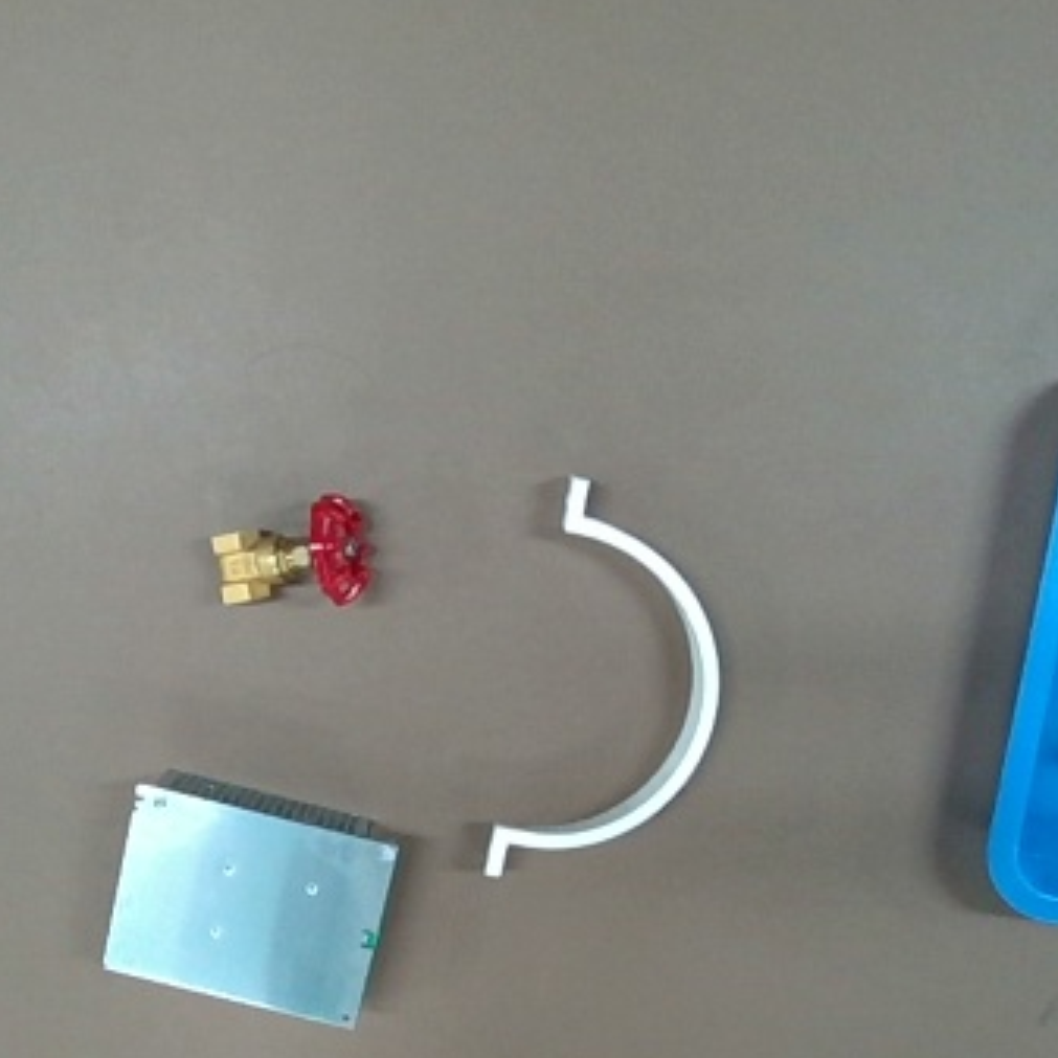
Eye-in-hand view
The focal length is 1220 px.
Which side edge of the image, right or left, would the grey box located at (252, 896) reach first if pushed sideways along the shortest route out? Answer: left
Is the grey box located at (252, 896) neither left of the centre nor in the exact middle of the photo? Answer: no
